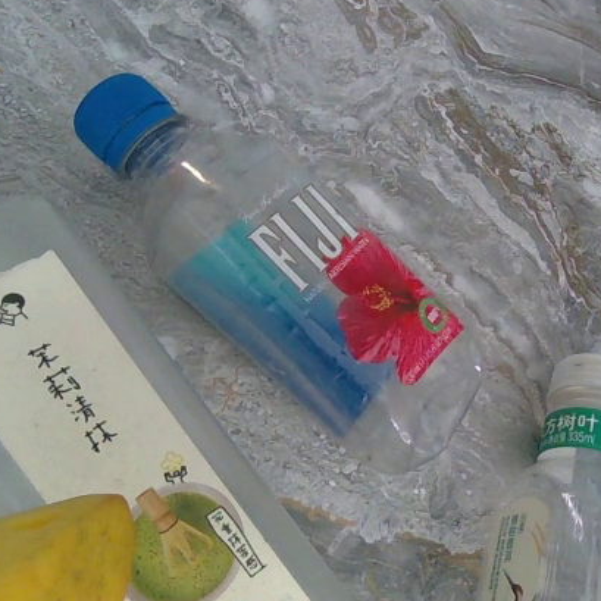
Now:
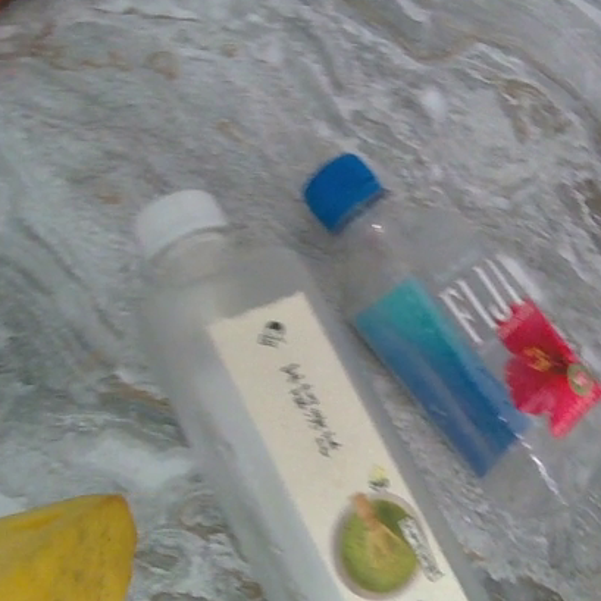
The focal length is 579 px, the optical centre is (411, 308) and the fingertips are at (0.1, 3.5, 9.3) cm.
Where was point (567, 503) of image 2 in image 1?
[430, 451]
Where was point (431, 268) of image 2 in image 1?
[237, 205]
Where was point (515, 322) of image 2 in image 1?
[347, 258]
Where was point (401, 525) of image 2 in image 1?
[210, 518]
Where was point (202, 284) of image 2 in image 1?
out of view
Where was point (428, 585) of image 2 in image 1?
[248, 583]
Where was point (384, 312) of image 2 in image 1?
[189, 262]
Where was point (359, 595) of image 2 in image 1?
out of view
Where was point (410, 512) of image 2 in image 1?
[221, 500]
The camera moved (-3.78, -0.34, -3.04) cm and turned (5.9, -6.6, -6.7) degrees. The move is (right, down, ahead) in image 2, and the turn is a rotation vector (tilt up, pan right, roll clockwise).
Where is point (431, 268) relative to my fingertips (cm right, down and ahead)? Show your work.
Same point in image 1: (237, 205)
Lens distortion: small
With the camera's turn undone = (237, 205) rotated by (-5.9, 6.6, 6.7) degrees = (319, 252)
Parallax in x = 319 − 431 = -112 px
Pixels from centre = 319 − 411 = -92 px
Depth = (focal length × move right − pixels from centre × move ahead) / parallax = (579 × (-3.78) − (-92) × (-3.04)) / (-112) = (-2188.62 − 279.68) / (-112) = -2468.3 / (-112) = 22.0 cm
Right of the camera = (x − centre x) × depth / focal length = (431 − 411) × 22.0 / 579 = 0.8 cm
Down from the camera = (y − centre y) × depth / focal length = (268 − 308) × 22.0 / 579 = -1.5 cm
Offset = (right, down, depth) − fingertips = (0.8, -1.5, 22.0) − (0.1, 3.5, 9.3) = (0.7, -5.0, 12.7) cm
Would the fingertips close on that exact spot? no
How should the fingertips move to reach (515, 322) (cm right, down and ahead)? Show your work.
Same point in image 1: (347, 258)
Lens distortion: small
With the camera's turn undone = (347, 258) rotated by (-5.9, 6.6, 6.7) degrees = (417, 315)
Parallax in x = 417 − 515 = -98 px
Pixels from centre = 417 − 411 = 6 px
Depth = (focal length × move right − pixels from centre × move ahead) / parallax = (579 × (-3.78) − 6 × (-3.04)) / (-98) = (-2188.62 − (-18.24)) / (-98) = -2170.38 / (-98) = 22.1 cm
Right of the camera = (x − centre x) × depth / focal length = (515 − 411) × 22.1 / 579 = 4.0 cm
Down from the camera = (y − centre y) × depth / focal length = (322 − 308) × 22.1 / 579 = 0.5 cm
Offset = (right, down, depth) − fingertips = (4.0, 0.5, 22.1) − (0.1, 3.5, 9.3) = (3.9, -3.0, 12.8) cm
Would the fingertips close on that exact spot? no
